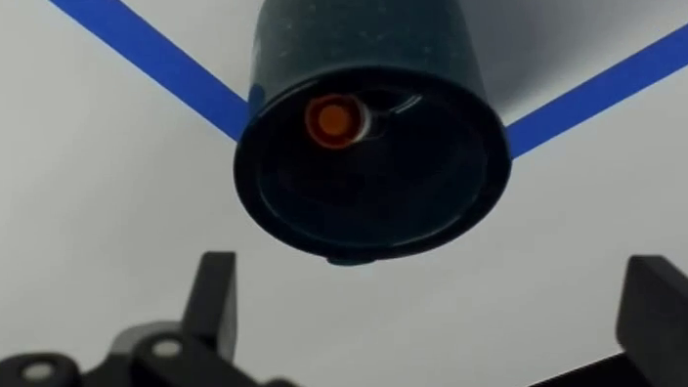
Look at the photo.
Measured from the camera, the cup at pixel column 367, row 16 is 27 cm away.
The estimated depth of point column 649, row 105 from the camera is 38 cm.
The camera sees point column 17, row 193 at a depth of 41 cm.
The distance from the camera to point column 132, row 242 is 45 cm.
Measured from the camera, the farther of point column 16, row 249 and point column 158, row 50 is point column 16, row 249.
